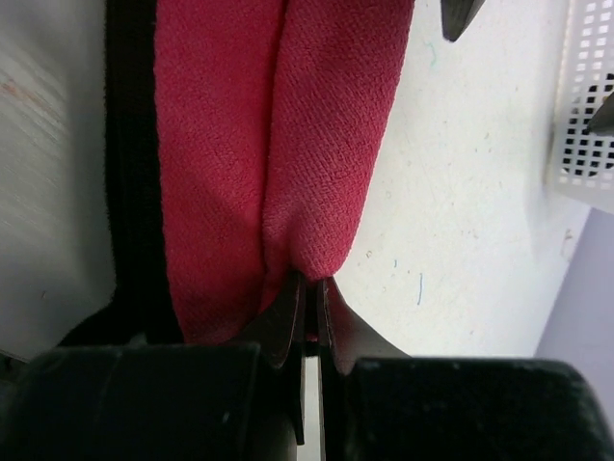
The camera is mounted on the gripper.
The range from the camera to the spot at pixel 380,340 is eighty-three millimetres.
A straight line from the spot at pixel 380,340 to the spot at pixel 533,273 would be four hundred eighty-seven millimetres long.
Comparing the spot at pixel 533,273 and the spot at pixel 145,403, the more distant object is the spot at pixel 533,273.
